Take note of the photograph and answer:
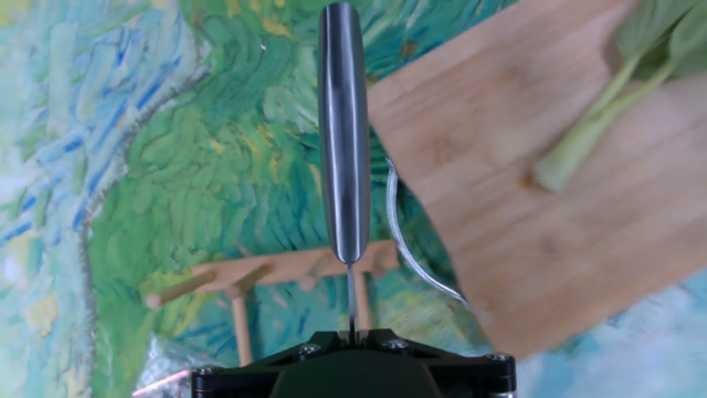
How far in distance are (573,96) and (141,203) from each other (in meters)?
0.318

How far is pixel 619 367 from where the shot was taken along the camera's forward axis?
0.368 meters

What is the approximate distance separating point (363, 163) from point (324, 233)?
0.210 meters

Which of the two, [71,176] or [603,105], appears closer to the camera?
[603,105]

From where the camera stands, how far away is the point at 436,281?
1.167 ft

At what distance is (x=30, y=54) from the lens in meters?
0.373

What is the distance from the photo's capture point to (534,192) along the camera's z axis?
1.124 ft

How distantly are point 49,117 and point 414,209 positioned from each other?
28.1 cm

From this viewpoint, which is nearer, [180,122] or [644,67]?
[644,67]

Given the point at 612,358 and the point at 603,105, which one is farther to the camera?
the point at 612,358

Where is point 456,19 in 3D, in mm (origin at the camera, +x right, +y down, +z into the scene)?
(71, -134, 359)

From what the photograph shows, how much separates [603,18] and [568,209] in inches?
5.14

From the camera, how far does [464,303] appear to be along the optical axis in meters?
0.361

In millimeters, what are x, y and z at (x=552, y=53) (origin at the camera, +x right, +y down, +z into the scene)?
(132, -103, 339)

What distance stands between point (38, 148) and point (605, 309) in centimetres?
42.8

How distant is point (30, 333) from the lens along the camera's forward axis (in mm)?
383

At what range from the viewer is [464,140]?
34.4 cm

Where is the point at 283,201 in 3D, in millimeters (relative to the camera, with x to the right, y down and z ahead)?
(-56, -3, 369)

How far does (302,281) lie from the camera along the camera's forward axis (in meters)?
0.366

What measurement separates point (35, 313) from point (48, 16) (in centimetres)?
22.4

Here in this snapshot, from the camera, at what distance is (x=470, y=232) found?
0.346 m
